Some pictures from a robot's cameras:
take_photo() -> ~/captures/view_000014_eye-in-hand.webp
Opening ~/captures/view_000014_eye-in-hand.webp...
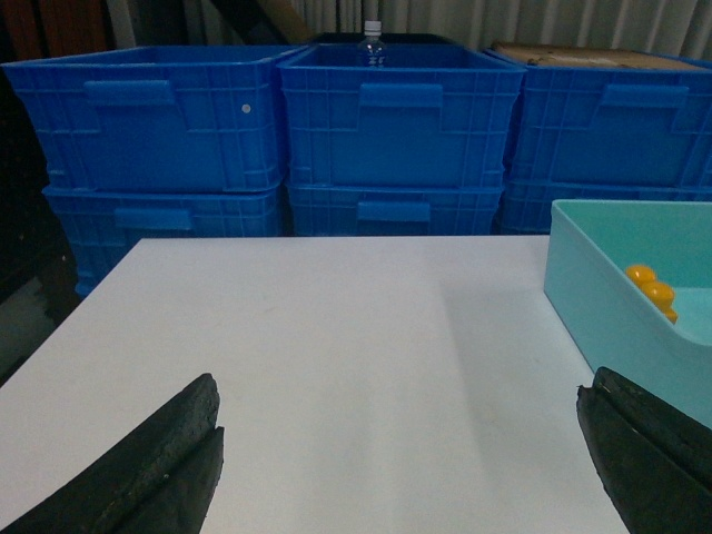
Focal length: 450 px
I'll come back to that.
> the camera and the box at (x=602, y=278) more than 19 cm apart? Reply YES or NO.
YES
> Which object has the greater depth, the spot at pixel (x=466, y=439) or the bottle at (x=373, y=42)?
The bottle at (x=373, y=42)
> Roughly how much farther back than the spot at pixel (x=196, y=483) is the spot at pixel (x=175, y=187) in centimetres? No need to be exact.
Around 51 cm
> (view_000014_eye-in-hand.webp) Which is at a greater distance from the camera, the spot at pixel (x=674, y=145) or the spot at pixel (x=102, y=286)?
The spot at pixel (x=674, y=145)
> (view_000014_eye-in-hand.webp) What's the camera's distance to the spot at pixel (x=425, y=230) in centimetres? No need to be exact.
Around 67 cm
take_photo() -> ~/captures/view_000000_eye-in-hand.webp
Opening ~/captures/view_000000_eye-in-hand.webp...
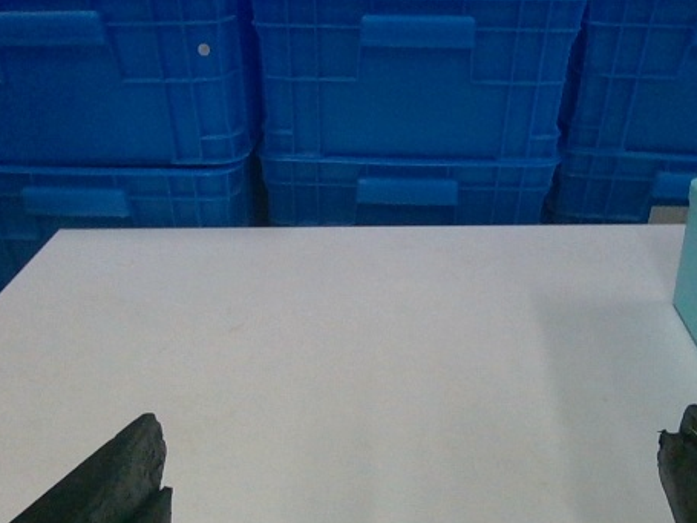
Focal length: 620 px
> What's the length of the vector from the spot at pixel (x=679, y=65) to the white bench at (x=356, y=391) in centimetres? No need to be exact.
Around 48 cm
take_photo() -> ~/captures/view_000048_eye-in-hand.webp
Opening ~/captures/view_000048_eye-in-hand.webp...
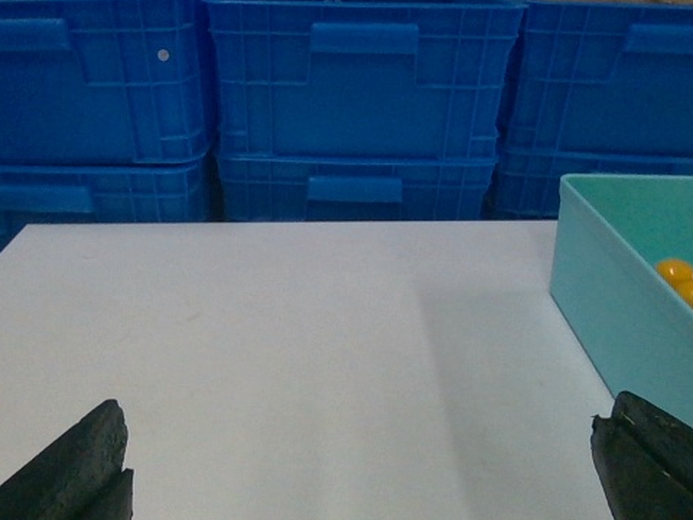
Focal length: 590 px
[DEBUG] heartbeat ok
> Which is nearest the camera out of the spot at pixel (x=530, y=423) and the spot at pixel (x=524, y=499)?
The spot at pixel (x=524, y=499)
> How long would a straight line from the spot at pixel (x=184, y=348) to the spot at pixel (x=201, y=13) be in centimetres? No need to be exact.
Around 34 cm
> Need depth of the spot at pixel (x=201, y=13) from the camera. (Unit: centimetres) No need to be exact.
Around 58 cm
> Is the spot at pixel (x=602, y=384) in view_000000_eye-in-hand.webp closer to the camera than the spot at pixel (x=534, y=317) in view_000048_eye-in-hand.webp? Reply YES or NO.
YES
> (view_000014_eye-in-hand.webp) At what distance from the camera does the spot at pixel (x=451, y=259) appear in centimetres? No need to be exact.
Around 57 cm
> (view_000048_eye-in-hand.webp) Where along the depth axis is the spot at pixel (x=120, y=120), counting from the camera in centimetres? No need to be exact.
Around 57 cm
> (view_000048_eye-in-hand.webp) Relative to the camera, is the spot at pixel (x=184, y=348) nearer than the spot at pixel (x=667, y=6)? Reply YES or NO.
YES
